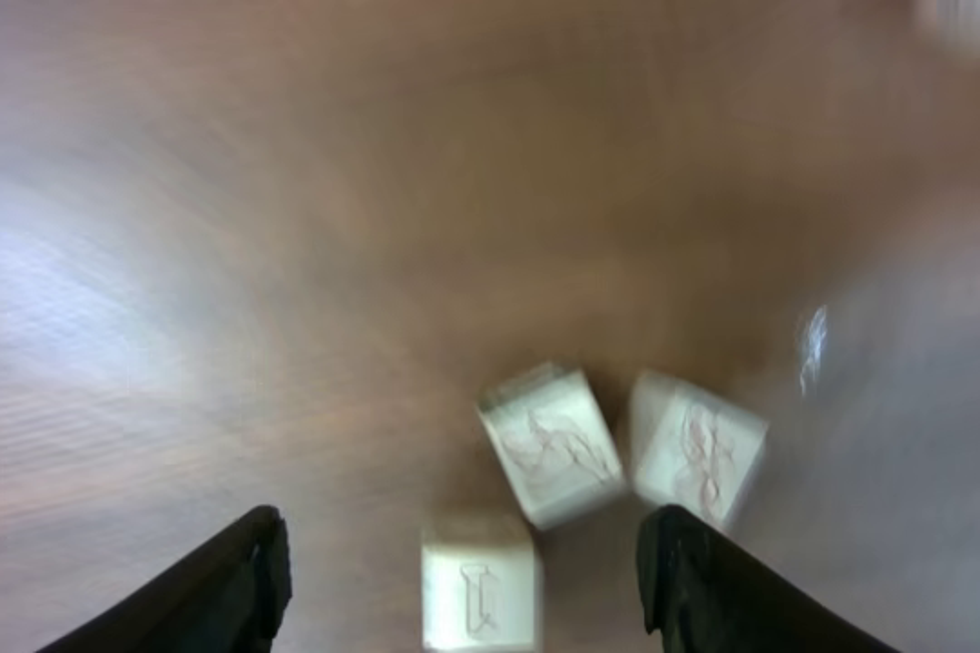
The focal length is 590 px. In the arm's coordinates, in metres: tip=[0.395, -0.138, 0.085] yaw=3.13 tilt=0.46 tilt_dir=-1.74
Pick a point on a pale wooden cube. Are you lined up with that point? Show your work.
Pale wooden cube: pixel (541, 418)
Going straight down, the gripper lands at: (446, 432)
Offset right in the picture ≈ 0.025 m
Offset up in the picture ≈ 0.009 m
Picture right, in the arm's axes = (cos(yaw), sin(yaw)) = (cos(3.13), sin(3.13)) = (-1.000, 0.012)
Picture up, in the arm's axes = (-sin(yaw), cos(yaw)) = (-0.012, -1.000)
Move = offset right × picture right + offset up × picture up = 0.025 × (-1.000, 0.012) + 0.009 × (-0.012, -1.000) = (-0.025, -0.009) m
Target = tip + move = (0.395, -0.138) + (-0.025, -0.009) = (0.370, -0.147) m
Length of the move = √((-0.025)² + (-0.009)²) = 0.027 m
Lined up (within 0.02 m)? 0.027 ≥ 0.02, so no
